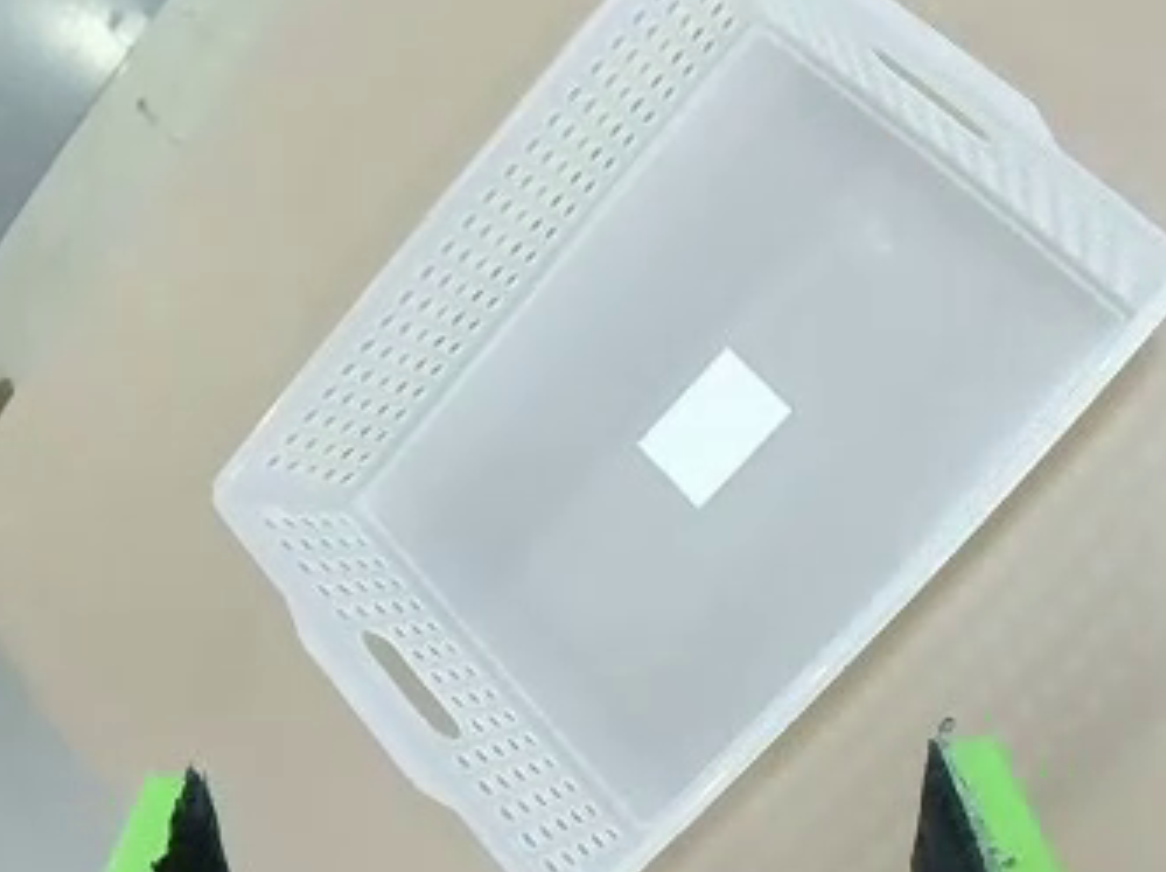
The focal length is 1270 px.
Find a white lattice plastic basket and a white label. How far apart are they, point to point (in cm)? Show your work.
White lattice plastic basket: at (772, 288), depth ≈ 46.5 cm
White label: at (726, 411), depth ≈ 46.7 cm
Difference across the image ≈ 4.9 cm
Depth difference = 46.7 - 46.5 = 0.2 cm
Straight-line distance = √(difference across the image² + depth difference²) = √(4.9² + 0.2²) = 4.9 cm
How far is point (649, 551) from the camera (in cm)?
47.3
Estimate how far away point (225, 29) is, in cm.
174.4
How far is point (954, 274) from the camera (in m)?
0.437
